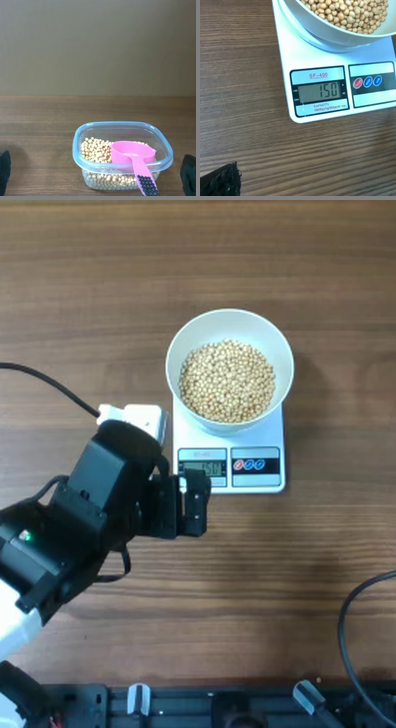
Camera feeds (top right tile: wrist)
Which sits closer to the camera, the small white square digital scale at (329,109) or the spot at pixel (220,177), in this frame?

the spot at pixel (220,177)

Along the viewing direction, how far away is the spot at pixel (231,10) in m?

approx. 0.274 m

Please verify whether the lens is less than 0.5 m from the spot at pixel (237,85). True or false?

true

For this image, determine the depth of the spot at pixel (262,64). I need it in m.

approx. 0.268 m

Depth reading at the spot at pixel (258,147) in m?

approx. 0.253 m

